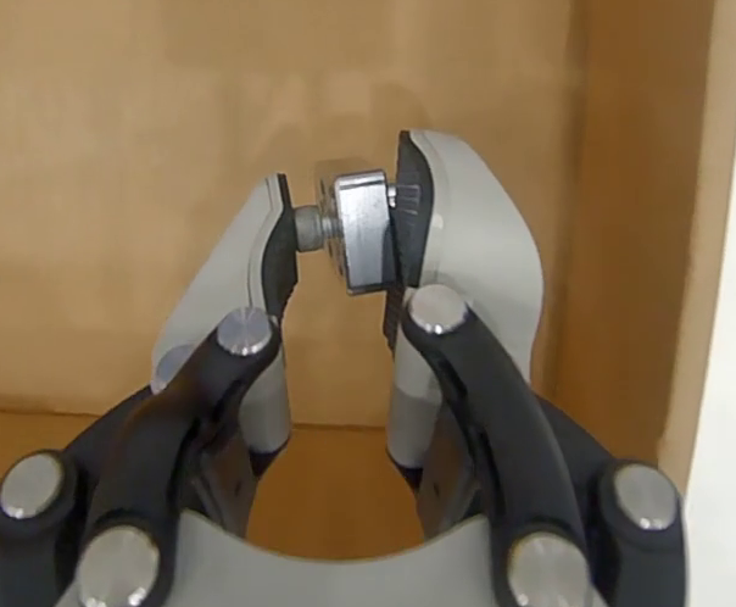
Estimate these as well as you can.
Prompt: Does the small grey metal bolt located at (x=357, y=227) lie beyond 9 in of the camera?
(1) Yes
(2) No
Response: 2

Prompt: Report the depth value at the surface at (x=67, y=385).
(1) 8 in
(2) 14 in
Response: 1

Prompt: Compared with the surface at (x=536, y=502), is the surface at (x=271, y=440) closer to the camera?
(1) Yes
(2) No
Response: 2

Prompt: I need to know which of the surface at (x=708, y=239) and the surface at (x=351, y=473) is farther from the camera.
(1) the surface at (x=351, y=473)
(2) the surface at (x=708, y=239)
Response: 1

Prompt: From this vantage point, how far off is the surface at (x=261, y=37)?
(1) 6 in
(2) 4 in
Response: 1

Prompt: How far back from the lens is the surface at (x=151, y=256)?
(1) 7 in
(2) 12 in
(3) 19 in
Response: 1

